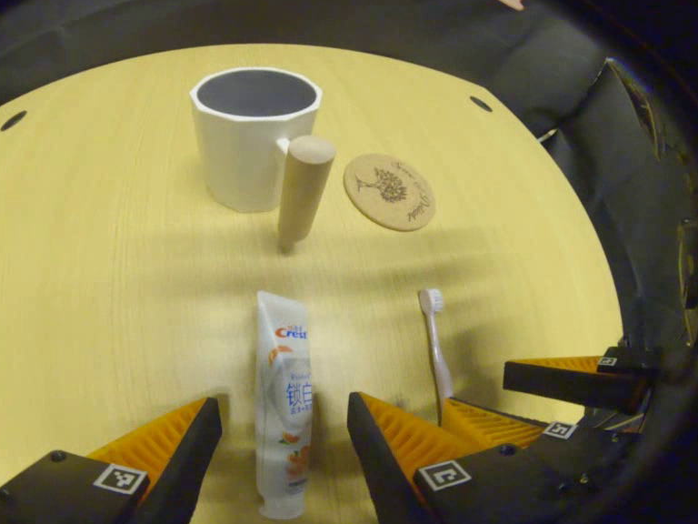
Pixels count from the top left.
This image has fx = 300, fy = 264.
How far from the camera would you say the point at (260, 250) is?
approx. 211 mm
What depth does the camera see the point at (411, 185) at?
approx. 298 mm
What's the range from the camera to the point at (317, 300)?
approx. 210 mm
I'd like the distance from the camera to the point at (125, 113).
approx. 230 mm
